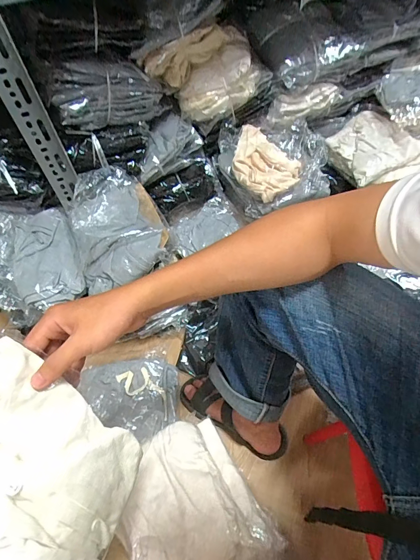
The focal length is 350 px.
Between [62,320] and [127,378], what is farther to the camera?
[127,378]

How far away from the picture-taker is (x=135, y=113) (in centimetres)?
79.2

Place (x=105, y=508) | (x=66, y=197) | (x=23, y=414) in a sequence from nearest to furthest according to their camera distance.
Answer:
(x=23, y=414), (x=105, y=508), (x=66, y=197)

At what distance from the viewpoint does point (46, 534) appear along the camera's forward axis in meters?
0.336

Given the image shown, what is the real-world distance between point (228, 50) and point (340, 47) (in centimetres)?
30.0

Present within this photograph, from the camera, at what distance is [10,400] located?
13.30 inches

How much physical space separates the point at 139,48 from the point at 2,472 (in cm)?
76.1

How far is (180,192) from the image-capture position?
927 mm

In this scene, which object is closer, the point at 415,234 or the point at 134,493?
the point at 415,234

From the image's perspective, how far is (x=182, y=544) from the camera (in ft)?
1.835

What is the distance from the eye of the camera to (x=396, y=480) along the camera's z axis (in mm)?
381

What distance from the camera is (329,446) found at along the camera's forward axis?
0.770 m

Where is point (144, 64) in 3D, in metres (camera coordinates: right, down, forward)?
(-0.140, -0.462, 0.751)

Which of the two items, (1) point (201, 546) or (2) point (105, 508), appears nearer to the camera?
(2) point (105, 508)

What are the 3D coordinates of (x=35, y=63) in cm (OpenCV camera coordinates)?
(-35.2, -43.8, 70.9)

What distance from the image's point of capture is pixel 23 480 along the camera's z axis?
0.329m

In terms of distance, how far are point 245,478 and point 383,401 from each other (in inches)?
17.33

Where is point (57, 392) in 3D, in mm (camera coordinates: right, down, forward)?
(-162, 120, 373)

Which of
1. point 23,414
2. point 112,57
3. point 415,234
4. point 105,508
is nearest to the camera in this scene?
point 415,234

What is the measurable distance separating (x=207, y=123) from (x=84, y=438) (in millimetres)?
746

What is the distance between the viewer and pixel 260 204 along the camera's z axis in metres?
0.810

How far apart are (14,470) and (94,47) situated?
2.397ft

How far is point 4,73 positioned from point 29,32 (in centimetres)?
13.7
